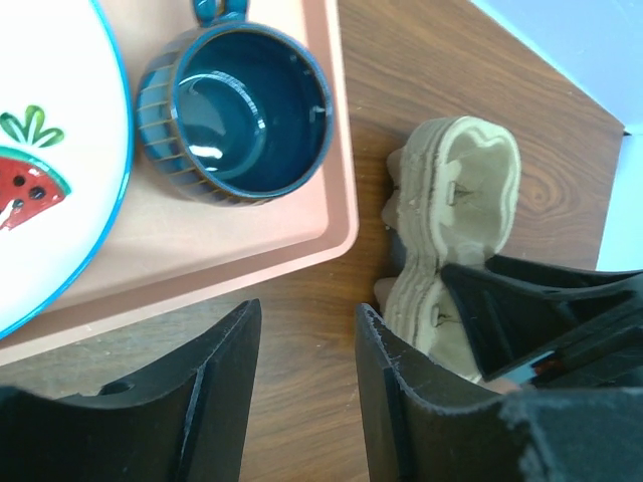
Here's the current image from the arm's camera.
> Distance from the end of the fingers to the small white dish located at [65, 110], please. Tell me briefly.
5.4 in, roughly.
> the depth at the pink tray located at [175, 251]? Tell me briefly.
Approximately 8.6 in.
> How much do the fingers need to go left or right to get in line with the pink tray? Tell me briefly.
Estimate: 3.0 in left.
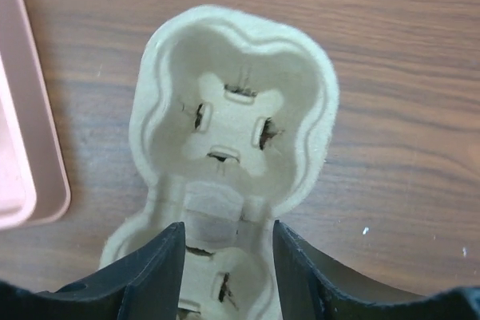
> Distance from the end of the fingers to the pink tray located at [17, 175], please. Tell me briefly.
6.5 in, roughly.
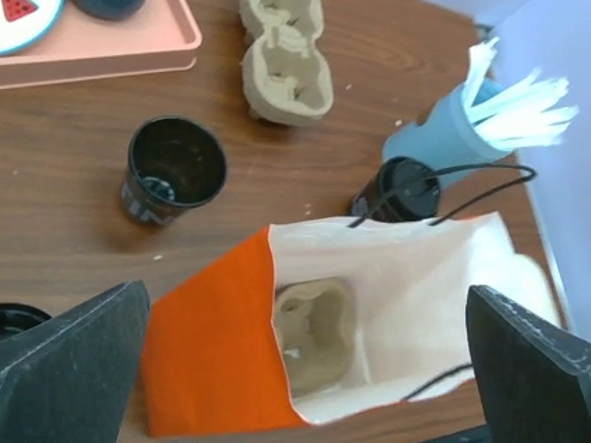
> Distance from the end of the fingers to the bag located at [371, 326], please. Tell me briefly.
17.0 in, roughly.
